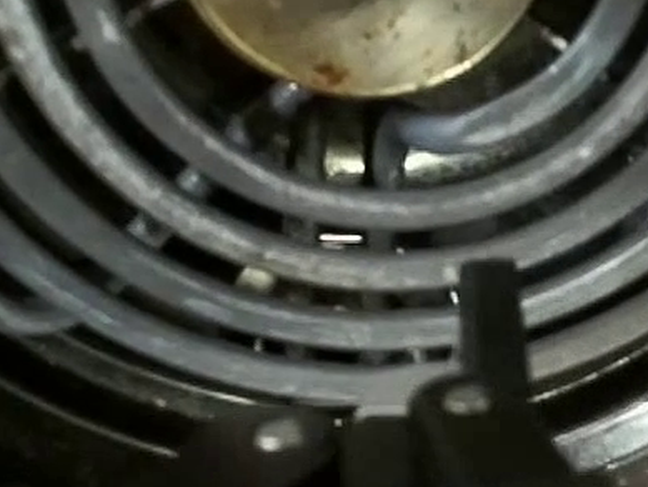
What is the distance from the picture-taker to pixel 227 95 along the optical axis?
205 millimetres

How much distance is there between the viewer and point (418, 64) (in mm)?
197

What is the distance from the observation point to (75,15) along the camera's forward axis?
7.60 inches

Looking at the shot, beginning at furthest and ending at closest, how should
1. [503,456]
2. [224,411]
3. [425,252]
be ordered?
[224,411] > [425,252] > [503,456]

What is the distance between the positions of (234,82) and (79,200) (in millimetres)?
32

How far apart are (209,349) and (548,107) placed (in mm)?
73

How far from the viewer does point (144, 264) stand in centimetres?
21.0

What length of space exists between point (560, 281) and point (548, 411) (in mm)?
33

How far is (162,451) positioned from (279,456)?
124 millimetres

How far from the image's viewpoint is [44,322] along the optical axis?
0.218 metres

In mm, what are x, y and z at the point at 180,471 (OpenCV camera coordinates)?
(-13, 21, 116)

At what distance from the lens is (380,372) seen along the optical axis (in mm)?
222

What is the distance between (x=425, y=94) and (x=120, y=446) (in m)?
0.088

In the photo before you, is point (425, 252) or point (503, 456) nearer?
point (503, 456)

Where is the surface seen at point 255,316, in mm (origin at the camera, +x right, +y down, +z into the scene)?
(-11, 12, 214)

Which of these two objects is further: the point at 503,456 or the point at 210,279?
the point at 210,279

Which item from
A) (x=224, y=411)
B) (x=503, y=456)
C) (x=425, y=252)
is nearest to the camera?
(x=503, y=456)

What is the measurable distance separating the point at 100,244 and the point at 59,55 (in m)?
0.032

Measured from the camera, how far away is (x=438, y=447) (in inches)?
4.62

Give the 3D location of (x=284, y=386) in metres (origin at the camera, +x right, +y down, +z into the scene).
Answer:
(-0.007, 0.025, 0.221)

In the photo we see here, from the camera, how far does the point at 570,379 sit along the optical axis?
0.764 ft

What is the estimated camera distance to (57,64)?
195 millimetres
